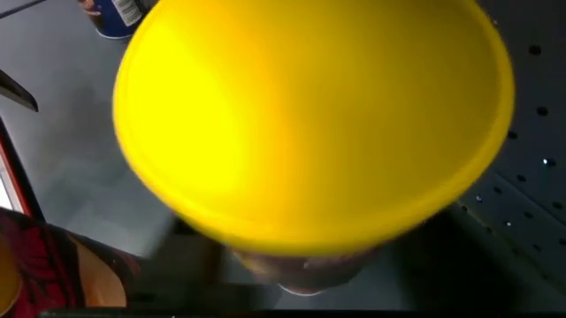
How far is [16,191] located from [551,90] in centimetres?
40.1

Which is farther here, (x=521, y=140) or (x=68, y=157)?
(x=68, y=157)

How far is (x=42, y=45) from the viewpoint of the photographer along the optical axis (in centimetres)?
35.5

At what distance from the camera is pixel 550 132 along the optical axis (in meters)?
0.164

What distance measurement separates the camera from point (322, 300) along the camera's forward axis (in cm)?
20.9

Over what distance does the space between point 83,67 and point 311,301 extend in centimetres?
35.1

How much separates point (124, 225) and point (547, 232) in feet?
1.041

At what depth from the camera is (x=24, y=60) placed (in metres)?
0.343

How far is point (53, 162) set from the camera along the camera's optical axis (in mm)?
273

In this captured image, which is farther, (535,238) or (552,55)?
(535,238)

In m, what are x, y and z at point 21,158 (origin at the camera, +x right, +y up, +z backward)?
(-0.247, 0.001, -0.276)

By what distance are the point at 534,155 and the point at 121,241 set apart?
30.1 cm

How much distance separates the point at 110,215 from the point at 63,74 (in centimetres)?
19.6

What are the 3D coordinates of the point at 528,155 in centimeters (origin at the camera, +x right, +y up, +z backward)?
(15.6, 0.2, -18.0)

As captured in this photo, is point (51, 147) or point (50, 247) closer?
point (50, 247)

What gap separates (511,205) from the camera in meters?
0.207

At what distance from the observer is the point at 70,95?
1.029ft

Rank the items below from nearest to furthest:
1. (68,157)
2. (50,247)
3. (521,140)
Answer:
(50,247), (521,140), (68,157)

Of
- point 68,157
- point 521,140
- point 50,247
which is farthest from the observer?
point 68,157

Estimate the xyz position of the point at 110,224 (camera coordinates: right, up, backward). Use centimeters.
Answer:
(-14.2, -5.5, -24.2)

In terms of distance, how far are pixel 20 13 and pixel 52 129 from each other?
223mm

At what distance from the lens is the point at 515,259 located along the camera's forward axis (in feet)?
0.724

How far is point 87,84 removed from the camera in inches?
12.64
